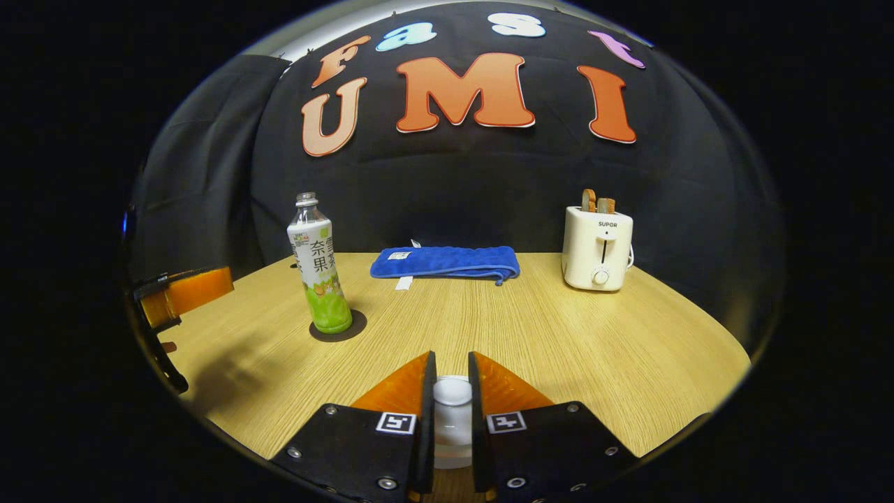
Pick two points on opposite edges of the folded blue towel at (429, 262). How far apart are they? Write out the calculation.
Actual span ≈ 36.7 cm
Endpoints: (374, 261), (519, 265)
Span in pixels = √((519 − 374)² + (265 − 261)²) = 145 px
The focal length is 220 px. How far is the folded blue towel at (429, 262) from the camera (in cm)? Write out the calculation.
Depth = focal length × actual span / span in pixels = 220 × 36.7 / 145 = 55.7 cm
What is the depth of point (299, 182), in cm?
66.5
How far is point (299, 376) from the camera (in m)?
0.180
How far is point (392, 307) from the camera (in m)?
0.368
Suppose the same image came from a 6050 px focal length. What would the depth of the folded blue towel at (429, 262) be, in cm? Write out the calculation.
Depth = focal length × actual span / span in pixels = 6050 × 36.7 / 145 = 1531.3 cm
